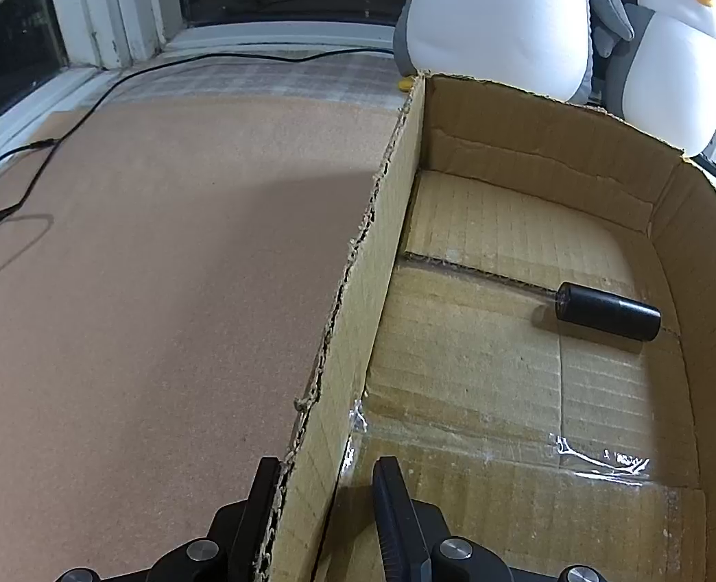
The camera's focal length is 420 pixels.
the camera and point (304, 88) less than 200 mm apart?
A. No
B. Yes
A
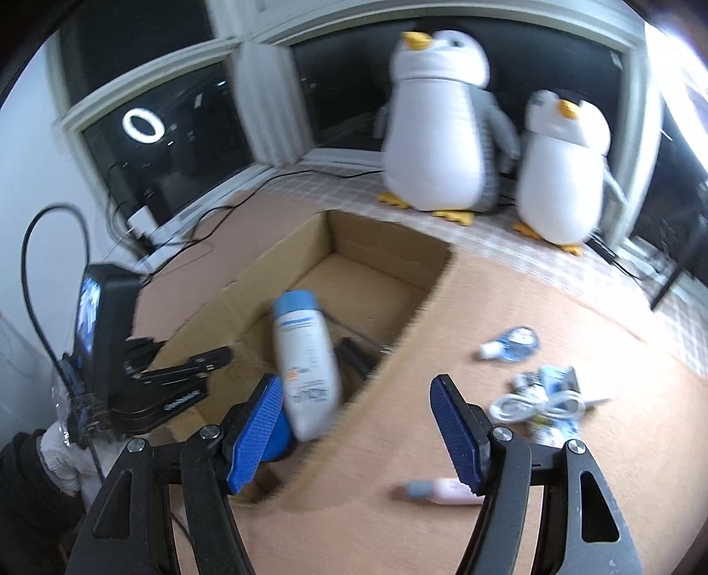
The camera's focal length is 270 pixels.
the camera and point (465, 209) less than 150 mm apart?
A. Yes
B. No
B
